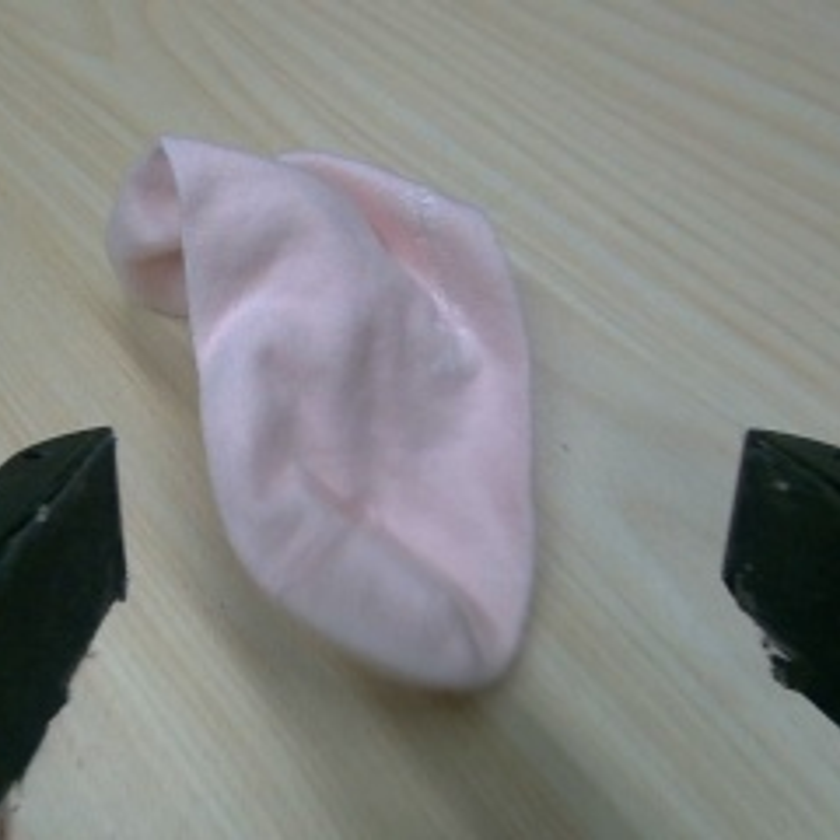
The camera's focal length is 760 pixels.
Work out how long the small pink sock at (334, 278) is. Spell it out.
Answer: eleven centimetres
